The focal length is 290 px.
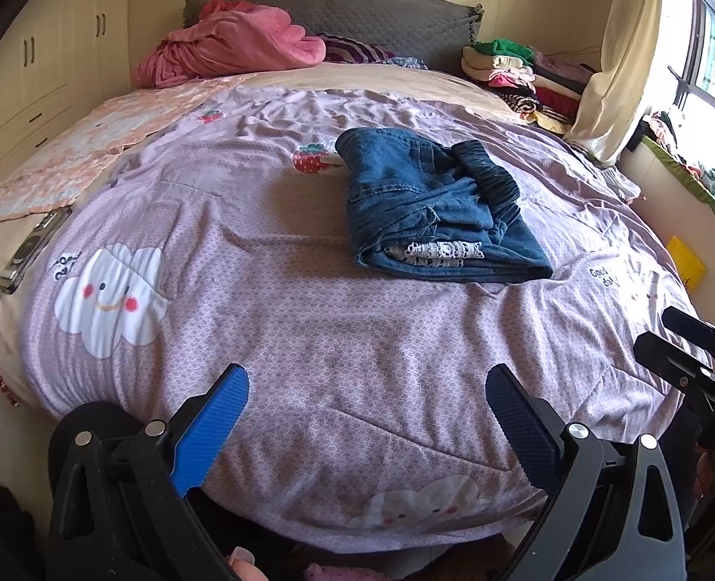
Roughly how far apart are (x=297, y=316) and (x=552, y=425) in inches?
6.42

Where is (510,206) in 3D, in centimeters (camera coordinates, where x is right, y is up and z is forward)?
(13.8, 7.6, 23.2)

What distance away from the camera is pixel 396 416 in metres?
0.166

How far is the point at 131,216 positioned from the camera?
23.8cm

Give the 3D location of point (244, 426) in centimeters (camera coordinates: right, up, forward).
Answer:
(-6.9, -8.2, 15.5)

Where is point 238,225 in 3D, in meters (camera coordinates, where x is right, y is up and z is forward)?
(-0.106, 0.057, 0.240)

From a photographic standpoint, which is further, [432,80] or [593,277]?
[432,80]

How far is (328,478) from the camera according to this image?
6.04 inches

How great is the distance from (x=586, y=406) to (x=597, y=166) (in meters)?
1.642

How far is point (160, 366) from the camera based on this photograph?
0.163 m

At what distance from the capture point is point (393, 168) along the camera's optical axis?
9.28 inches

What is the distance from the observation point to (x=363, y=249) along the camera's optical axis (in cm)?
19.0

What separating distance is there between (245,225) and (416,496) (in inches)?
9.92

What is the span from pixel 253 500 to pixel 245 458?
0.033 m

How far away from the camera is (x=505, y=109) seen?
0.899m

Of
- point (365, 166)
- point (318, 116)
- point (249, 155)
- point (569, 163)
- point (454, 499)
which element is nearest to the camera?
point (454, 499)

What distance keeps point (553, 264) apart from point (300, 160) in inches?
12.23

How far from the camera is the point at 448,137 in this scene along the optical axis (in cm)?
44.1

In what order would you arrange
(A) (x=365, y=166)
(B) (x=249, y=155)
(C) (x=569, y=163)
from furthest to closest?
1. (C) (x=569, y=163)
2. (B) (x=249, y=155)
3. (A) (x=365, y=166)

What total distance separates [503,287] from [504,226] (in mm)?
61

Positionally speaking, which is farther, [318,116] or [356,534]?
[318,116]

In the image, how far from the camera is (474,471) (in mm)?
157

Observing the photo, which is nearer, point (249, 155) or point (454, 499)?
point (454, 499)
